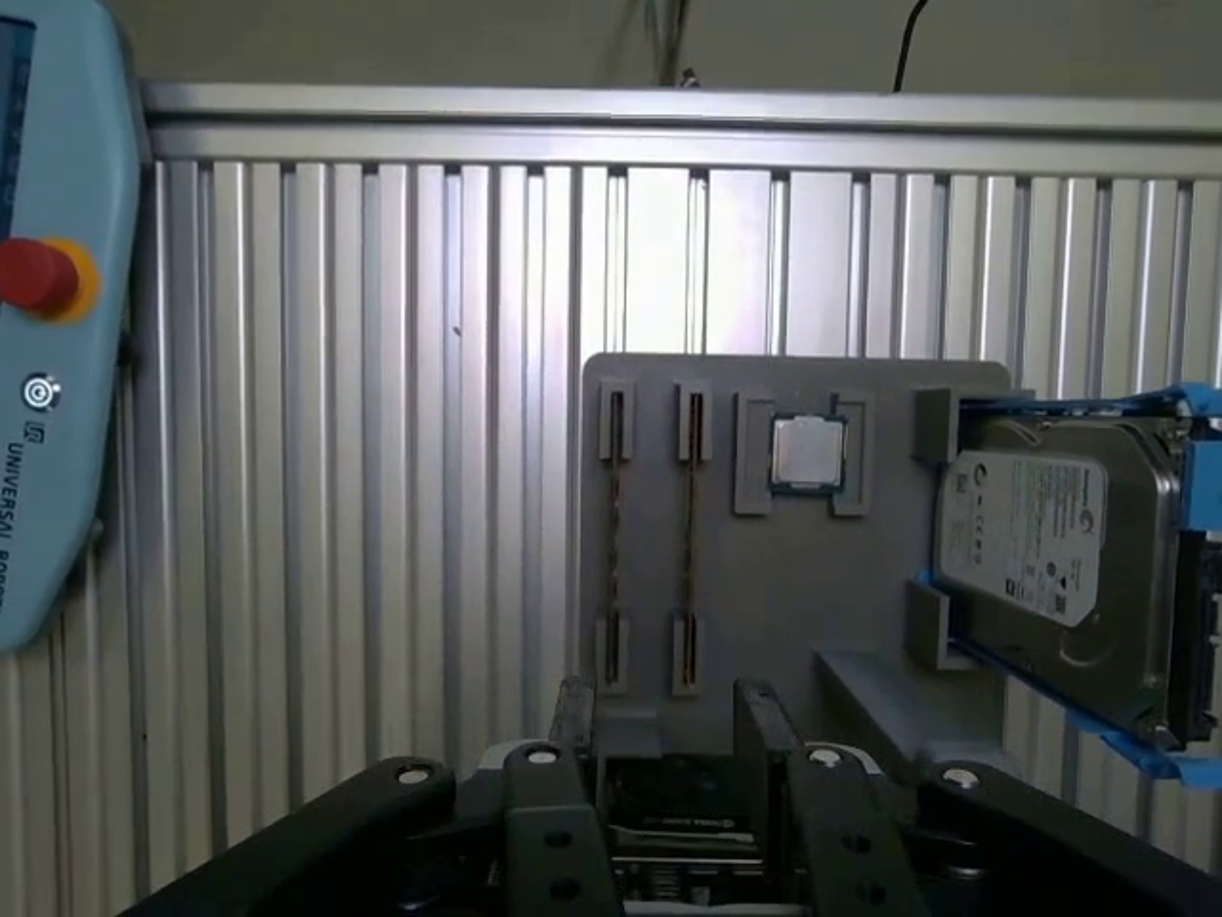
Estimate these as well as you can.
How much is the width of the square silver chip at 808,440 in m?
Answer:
0.033 m
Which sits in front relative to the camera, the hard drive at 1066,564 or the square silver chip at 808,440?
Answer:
The hard drive
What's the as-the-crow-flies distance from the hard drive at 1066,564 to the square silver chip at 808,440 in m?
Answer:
0.120 m
